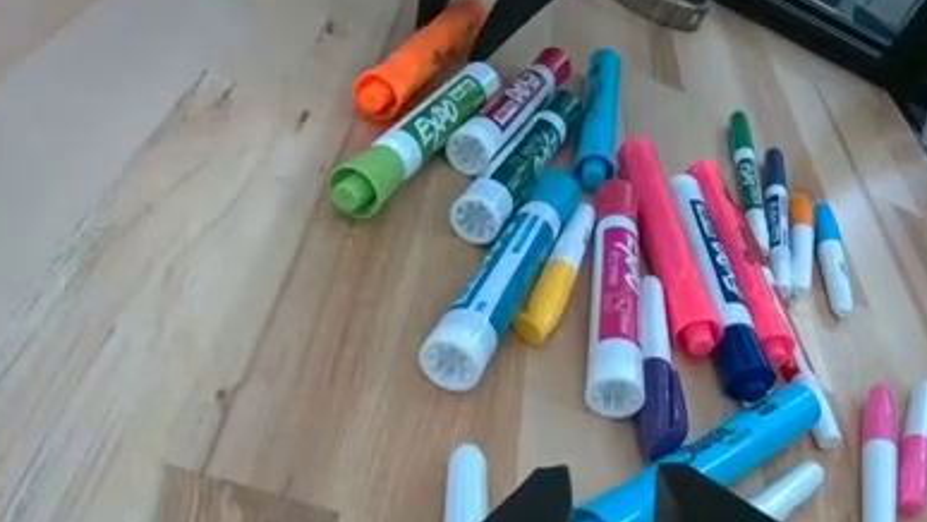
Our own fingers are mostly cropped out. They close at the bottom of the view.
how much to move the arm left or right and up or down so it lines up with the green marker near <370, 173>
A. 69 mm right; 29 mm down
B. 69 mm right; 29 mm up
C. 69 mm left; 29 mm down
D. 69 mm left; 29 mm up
D
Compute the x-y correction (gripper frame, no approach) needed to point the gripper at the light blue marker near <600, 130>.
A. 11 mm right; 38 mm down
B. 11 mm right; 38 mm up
B
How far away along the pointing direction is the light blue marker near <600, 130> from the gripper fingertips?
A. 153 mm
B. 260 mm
B
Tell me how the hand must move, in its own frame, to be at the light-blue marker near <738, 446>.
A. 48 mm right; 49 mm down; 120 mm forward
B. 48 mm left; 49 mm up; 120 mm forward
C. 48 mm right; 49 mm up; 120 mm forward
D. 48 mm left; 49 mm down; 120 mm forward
A
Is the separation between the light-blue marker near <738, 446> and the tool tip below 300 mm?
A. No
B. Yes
B
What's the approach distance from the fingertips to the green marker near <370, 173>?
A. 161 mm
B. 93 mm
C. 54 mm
A
